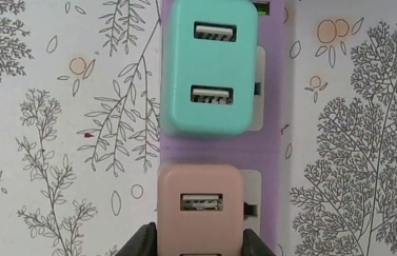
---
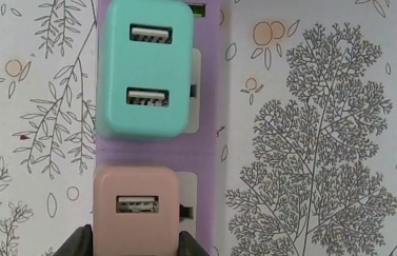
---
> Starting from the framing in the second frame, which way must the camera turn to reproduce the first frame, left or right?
left
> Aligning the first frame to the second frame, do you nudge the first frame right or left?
left
